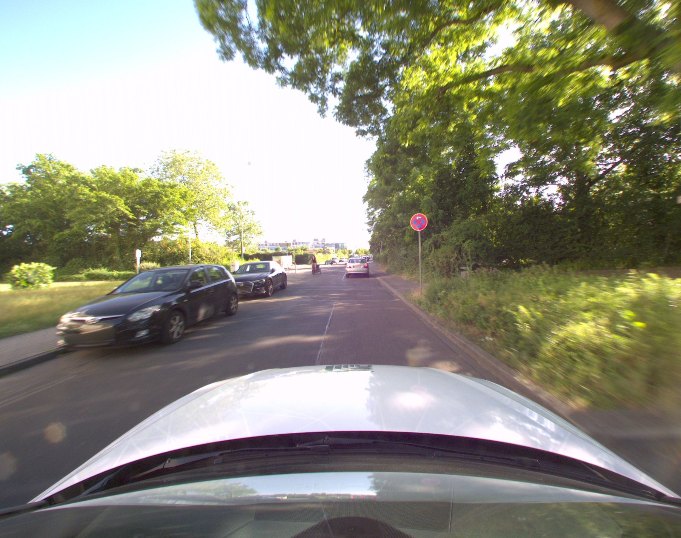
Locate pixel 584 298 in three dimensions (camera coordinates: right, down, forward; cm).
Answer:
(418, 50, 492)

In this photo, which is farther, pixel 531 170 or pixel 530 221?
pixel 530 221

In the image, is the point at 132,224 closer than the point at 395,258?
No

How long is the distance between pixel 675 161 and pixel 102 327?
1005 inches

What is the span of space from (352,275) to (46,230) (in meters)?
31.8

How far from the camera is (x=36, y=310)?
32.5ft

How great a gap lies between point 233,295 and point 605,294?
27.7 ft

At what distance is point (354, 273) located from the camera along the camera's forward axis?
65.4 ft

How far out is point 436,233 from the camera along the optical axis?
1682cm

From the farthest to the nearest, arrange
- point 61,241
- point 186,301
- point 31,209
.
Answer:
point 61,241 > point 31,209 > point 186,301

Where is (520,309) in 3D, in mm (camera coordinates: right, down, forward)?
(3071, 677, 4907)

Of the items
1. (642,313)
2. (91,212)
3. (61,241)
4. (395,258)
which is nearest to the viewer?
(642,313)

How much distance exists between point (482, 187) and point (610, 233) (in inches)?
287

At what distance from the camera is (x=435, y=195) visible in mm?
18184

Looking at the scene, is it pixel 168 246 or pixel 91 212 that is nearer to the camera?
pixel 91 212

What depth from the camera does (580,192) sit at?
16928 millimetres

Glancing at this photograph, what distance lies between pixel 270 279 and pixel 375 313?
573cm

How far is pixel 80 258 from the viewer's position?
99.1 ft

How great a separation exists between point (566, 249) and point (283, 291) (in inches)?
563

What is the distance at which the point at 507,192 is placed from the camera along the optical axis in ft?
47.8

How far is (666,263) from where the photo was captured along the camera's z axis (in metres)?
13.5

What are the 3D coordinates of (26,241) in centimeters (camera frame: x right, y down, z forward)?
(-3672, -321, 3442)

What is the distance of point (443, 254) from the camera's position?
14.3 meters
